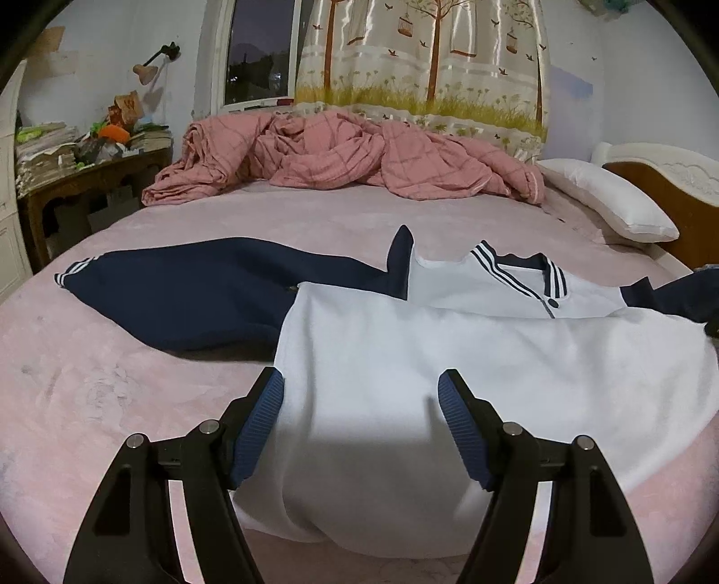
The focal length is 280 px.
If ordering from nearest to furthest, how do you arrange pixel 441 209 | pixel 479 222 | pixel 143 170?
pixel 479 222
pixel 441 209
pixel 143 170

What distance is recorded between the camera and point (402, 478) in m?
0.116

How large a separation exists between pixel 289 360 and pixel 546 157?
5.102ft

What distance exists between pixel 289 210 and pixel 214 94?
1.316 metres

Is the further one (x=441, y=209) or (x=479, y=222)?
(x=441, y=209)

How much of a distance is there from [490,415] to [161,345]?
0.255 meters

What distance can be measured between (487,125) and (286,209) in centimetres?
101.7

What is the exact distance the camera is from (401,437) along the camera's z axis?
132 millimetres

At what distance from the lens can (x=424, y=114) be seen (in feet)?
3.327

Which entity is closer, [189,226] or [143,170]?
[189,226]

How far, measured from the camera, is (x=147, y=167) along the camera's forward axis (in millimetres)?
1051

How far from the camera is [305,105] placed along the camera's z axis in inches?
39.19

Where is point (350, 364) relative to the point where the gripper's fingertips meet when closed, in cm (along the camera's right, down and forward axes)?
(-0.4, 0.3, 2.8)

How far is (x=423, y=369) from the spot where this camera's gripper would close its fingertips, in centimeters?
5.9

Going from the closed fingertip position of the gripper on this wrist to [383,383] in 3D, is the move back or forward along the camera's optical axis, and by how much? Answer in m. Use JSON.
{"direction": "forward", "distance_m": 0.025}

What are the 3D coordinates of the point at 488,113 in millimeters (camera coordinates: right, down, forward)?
(586, -837, 926)

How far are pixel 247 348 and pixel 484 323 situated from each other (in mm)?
201

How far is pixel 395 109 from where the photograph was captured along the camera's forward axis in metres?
1.016

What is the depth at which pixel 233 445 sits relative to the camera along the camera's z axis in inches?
2.63

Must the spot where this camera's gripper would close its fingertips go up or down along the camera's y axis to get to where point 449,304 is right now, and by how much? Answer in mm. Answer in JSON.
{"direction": "up", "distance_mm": 30}

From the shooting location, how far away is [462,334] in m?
0.201

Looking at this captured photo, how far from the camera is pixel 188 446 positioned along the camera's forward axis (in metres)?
0.061

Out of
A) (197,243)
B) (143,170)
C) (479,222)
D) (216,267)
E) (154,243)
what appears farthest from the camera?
(143,170)

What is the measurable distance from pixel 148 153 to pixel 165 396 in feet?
4.822

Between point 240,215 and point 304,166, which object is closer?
point 240,215

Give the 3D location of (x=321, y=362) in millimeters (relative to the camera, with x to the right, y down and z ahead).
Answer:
(-20, 35, 151)

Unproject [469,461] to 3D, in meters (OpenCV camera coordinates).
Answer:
(0.036, 0.053, 0.074)
